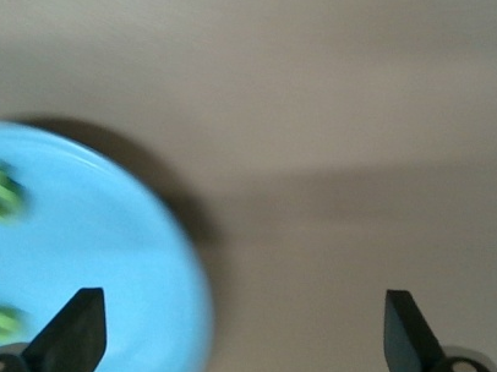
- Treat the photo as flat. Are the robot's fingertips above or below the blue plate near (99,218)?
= below
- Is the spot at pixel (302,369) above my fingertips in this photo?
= no
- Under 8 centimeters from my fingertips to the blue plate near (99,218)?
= no
